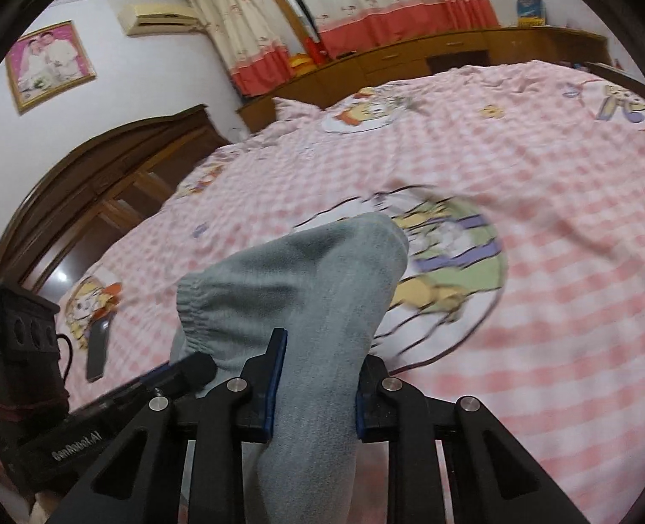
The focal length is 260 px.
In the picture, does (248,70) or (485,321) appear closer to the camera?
(485,321)

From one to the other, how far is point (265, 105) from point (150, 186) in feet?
4.734

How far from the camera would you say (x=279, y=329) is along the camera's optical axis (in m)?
0.107

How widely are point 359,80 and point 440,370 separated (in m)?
2.209

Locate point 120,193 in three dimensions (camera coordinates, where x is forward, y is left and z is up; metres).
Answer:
(0.912, 0.933, 0.328)

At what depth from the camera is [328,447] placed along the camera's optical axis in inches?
2.65

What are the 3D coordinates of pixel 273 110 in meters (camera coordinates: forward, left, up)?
(2.011, 0.430, 1.350)

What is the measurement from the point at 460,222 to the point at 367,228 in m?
0.190

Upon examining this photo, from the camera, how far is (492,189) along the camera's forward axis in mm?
247

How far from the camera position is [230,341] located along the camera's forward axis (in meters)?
0.130

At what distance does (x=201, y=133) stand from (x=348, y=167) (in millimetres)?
1522

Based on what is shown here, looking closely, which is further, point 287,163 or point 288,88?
point 288,88

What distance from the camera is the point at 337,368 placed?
0.275 ft

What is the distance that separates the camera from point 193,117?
4.848ft

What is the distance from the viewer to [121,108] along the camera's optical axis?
978 mm

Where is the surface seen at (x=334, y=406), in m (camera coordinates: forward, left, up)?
(0.076, -0.004, -0.047)

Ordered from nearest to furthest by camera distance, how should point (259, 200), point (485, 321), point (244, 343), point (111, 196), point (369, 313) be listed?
point (369, 313) < point (244, 343) < point (485, 321) < point (259, 200) < point (111, 196)

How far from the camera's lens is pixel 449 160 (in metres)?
0.331

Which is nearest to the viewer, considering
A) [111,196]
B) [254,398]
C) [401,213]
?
[254,398]

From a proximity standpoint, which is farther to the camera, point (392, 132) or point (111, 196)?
point (111, 196)

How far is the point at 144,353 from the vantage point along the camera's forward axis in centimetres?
32.7

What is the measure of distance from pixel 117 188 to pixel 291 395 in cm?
131.7

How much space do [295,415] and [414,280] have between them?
0.176 m
